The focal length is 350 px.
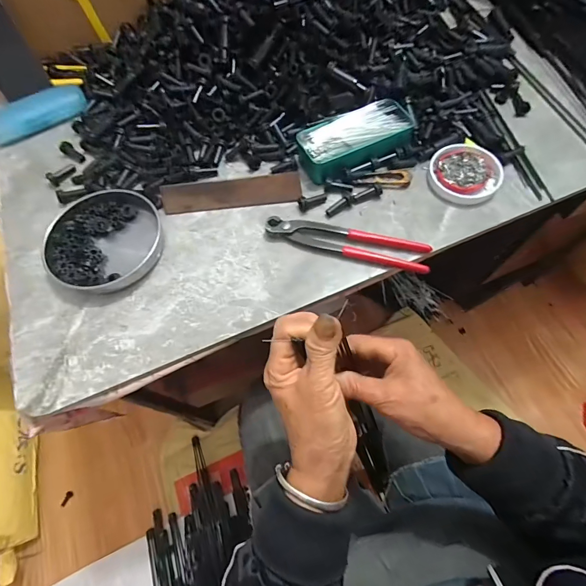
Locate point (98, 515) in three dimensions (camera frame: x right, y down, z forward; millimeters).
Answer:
(-581, 666, 1051)

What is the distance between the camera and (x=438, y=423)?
278 millimetres

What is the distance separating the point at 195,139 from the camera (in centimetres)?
51.7

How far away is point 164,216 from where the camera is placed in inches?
18.60

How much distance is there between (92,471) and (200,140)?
1100 millimetres

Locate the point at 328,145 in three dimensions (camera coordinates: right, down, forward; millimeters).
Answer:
(48, -199, 475)

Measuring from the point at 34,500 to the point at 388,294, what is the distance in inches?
51.07

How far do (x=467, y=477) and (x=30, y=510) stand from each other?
122.6 centimetres

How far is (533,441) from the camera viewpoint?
0.918 feet

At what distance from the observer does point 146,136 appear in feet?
1.688

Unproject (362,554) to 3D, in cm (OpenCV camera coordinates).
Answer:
(8.2, 30.7, 41.3)

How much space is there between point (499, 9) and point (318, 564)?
889 mm

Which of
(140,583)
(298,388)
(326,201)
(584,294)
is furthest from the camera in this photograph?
(584,294)

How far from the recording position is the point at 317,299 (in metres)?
0.406

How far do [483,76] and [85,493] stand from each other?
4.731 feet

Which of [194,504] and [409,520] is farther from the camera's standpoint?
[194,504]

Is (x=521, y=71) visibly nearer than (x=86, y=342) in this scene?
No

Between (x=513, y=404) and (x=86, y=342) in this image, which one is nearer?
(x=86, y=342)

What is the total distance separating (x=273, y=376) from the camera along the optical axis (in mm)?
277

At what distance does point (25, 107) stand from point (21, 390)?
0.460 m

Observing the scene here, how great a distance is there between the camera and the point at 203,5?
1.689ft

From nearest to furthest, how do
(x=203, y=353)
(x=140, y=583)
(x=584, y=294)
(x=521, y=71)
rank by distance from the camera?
(x=203, y=353)
(x=521, y=71)
(x=140, y=583)
(x=584, y=294)

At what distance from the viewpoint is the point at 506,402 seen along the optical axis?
113.5 cm
